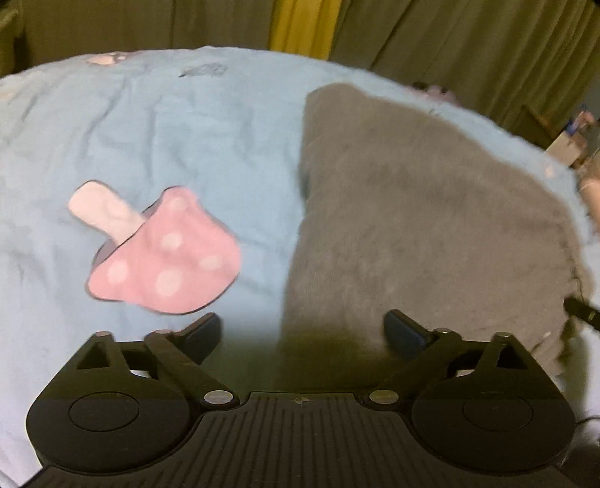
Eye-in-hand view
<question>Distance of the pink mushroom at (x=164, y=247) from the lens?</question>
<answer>18.8cm</answer>
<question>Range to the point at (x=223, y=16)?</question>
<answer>78.5cm</answer>
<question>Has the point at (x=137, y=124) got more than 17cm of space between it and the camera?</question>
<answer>yes</answer>
